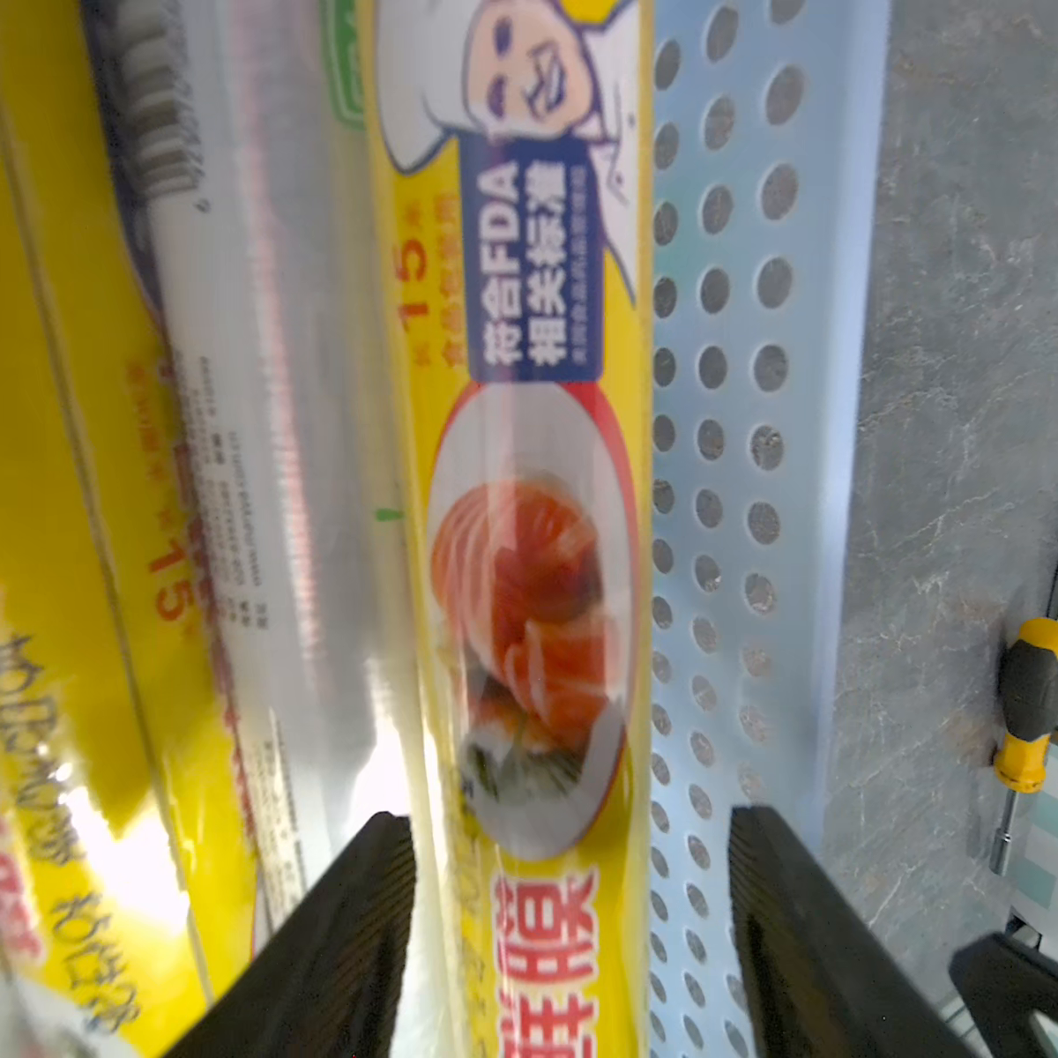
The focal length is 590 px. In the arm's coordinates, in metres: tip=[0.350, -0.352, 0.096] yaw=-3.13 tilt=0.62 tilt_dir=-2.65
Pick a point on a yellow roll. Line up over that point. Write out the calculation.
Yellow roll: pixel (531, 549)
Where the gripper would land: (560, 849)
Gap right in the picture ≈ -0.004 m
Gap up in the picture ≈ 0.047 m
Picture right, in the arm's axes = (cos(yaw), sin(yaw)) = (cos(-3.13), sin(-3.13)) = (-1.000, -0.012)
Picture up, in the arm's axes = (-sin(yaw), cos(yaw)) = (0.012, -1.000)
Move = gap right * picture right + gap up * picture up = -0.004 * (-1.000, -0.012) + 0.047 * (0.012, -1.000) = (0.005, -0.047) m
Target = tip + move = (0.350, -0.352) + (0.005, -0.047) = (0.355, -0.399) m
Distance to move = sqrt(0.005^2 + (-0.047)^2) = 0.047 m
Already lined up (within 0.02 m)? 0.047 >= 0.02, so no
